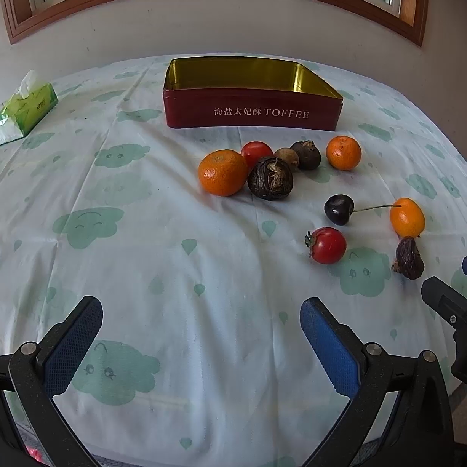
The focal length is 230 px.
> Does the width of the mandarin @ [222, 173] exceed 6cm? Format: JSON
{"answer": false}
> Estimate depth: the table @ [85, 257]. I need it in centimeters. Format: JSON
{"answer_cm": 17.1}
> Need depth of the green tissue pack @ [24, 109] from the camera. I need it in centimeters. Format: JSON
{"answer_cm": 29.2}
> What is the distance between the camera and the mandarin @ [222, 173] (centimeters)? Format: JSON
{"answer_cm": 17.9}
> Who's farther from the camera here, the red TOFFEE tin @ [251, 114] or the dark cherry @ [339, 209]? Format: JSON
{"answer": "red TOFFEE tin"}
